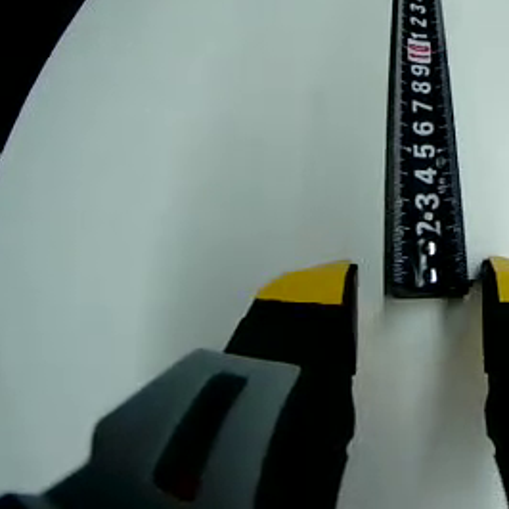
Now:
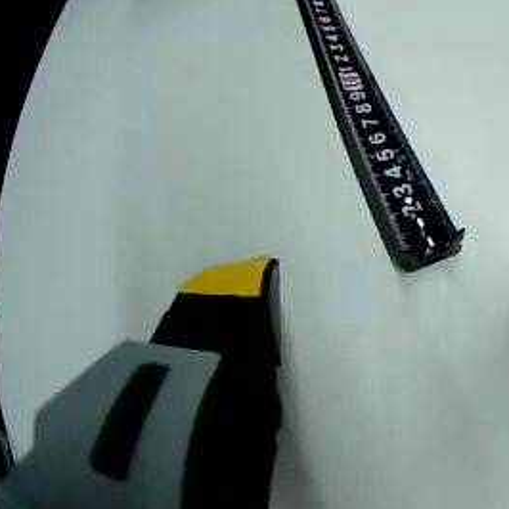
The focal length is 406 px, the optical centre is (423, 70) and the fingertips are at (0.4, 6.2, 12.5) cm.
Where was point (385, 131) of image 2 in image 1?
[436, 122]
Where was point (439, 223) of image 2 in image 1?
[452, 259]
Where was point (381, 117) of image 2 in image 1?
[437, 104]
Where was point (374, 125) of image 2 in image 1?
[425, 111]
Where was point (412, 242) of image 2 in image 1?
[410, 269]
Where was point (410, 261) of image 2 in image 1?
[399, 290]
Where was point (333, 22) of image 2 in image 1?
out of view
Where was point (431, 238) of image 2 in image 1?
[436, 271]
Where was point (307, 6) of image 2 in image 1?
out of view
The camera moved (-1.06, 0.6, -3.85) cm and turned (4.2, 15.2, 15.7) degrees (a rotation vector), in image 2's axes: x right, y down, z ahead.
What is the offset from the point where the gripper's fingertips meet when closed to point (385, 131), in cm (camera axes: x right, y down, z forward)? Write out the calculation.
Match in image 1: (436, 122)
Lens distortion: small
Corrected for the turn = (436, 122) rotated by (-4.2, -15.2, -15.7) degrees = (346, 163)
Parallax in x = 346 - 385 = -39 px
Pixels from centre = 346 - 423 = -77 px
Depth = (focal length × move right - pixels from centre × move ahead) / parallax = (406 × (-1.06) - (-77) × (-3.85)) / (-39) = (-430.36 - 296.45) / (-39) = -726.81 / (-39) = 18.6 cm
Right of the camera = (x - centre x) × depth / focal length = (385 - 423) × 18.6 / 406 = -1.7 cm
Down from the camera = (y - centre y) × depth / focal length = (131 - 70) × 18.6 / 406 = 2.8 cm
Offset = (right, down, depth) - fingertips = (-1.7, 2.8, 18.6) - (0.4, 6.2, 12.5) = (-2.1, -3.4, 6.1) cm
Between the fingers? no
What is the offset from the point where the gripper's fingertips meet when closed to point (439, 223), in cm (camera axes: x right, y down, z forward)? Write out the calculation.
Match in image 1: (452, 259)
Lens distortion: significant, but it mostly cancels in the depth
Corrected for the turn = (452, 259) rotated by (-4.2, -15.2, -15.7) degrees = (400, 295)
Parallax in y = 295 - 223 = 72 px
Pixels from centre = 295 - 70 = 225 px
Depth = (focal length × move down - pixels from centre × move ahead) / parallax = (406 × 0.6 - 225 × (-3.85)) / 72 = (243.6 - (-866.25)) / 72 = 1109.85 / 72 = 15.4 cm
Right of the camera ≈ 0.6 cm
Down from the camera ≈ 6.1 cm
Offset = (right, down, depth) - fingertips = (0.6, 6.1, 15.4) - (0.4, 6.2, 12.5) = (0.2, -0.1, 2.9) cm
Between the fingers? no
